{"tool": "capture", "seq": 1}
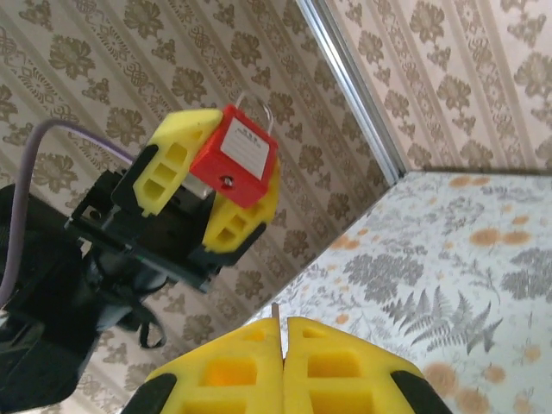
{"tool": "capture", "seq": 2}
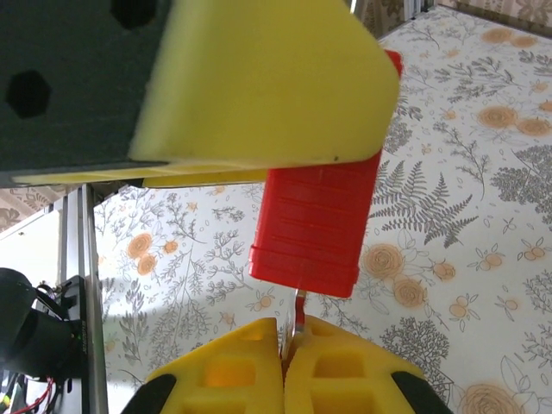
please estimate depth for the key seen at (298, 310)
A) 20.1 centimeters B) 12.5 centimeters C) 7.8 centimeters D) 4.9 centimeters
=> C
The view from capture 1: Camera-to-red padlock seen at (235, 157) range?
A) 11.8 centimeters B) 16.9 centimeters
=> B
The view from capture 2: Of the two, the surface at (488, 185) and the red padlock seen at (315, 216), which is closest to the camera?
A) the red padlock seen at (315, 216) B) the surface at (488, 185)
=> A
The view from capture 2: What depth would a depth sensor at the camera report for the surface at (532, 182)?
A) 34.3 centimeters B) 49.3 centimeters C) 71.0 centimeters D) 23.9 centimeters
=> A
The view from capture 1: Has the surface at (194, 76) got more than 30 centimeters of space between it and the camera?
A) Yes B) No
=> A
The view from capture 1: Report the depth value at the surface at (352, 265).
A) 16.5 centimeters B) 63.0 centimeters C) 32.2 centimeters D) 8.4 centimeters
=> B
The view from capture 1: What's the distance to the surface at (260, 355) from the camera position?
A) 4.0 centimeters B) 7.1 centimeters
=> B
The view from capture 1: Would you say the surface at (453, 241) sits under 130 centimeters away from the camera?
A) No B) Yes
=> B
